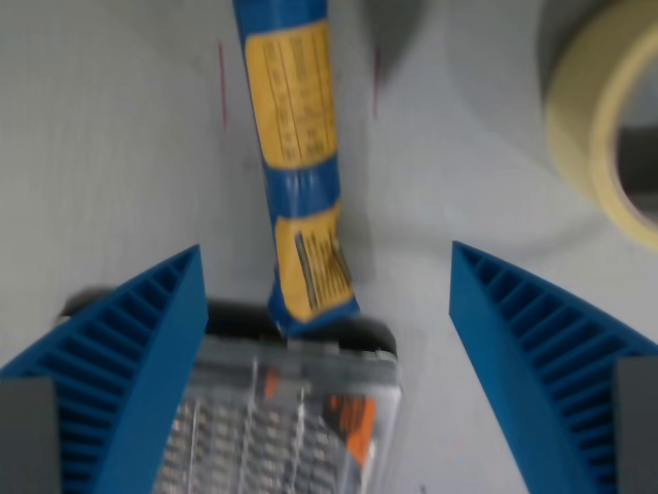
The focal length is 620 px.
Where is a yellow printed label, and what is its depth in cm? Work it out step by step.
Position in the image: (289, 69)
Endpoints: (284, 30), (302, 167)
Apparent span = √((302 − 284)² + (167 − 30)²) = 138 px
True span ≈ 5.0 cm
Depth = focal length × true span / apparent span = 620 × 5.0 / 138 = 22.5 cm
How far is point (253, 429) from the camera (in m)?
0.31
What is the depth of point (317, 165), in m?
0.24
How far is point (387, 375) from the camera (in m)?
0.30
